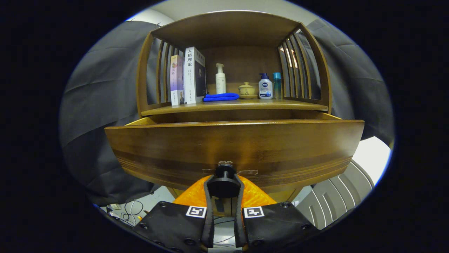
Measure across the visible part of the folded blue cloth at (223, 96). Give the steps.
Actual span ≈ 13.3 cm
Opposite edges: (203, 98), (239, 96)
Apparent span = √((239 - 203)² + (98 - 96)²) = 36 px
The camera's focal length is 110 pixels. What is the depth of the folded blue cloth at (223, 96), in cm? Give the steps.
Depth = focal length × actual span / apparent span = 110 × 13.3 / 36 = 40.6 cm
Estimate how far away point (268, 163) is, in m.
0.139
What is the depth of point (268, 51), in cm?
44.1
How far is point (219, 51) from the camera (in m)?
0.471
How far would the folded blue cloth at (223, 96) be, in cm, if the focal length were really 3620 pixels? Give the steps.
Depth = focal length × actual span / apparent span = 3620 × 13.3 / 36 = 1337.4 cm
